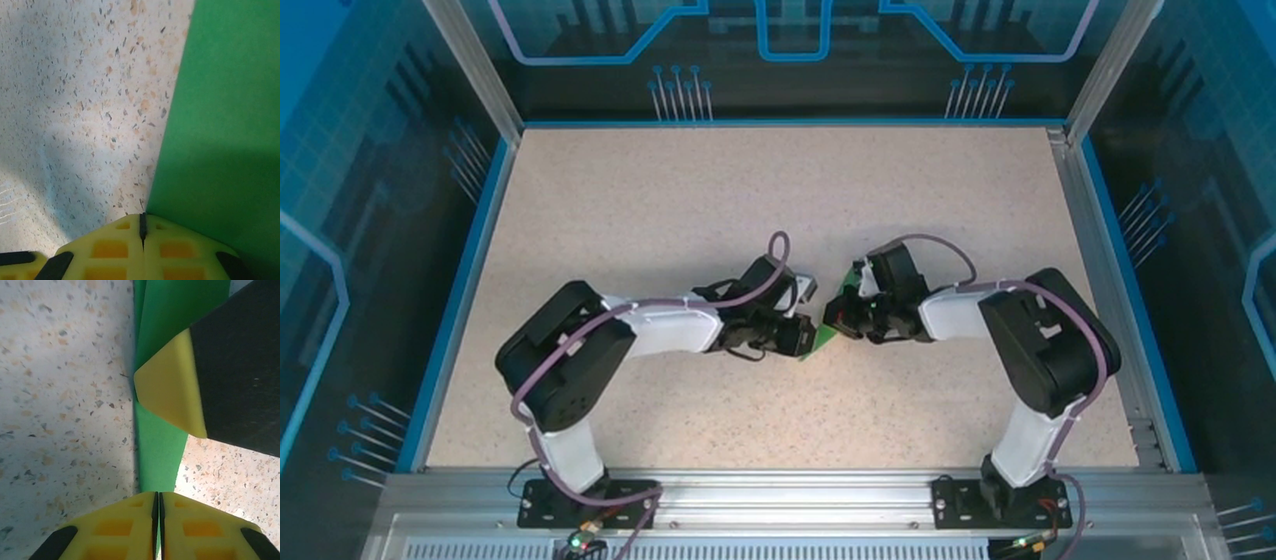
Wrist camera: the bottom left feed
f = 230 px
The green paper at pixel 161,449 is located 2.7 cm from the end effector's fingertips.
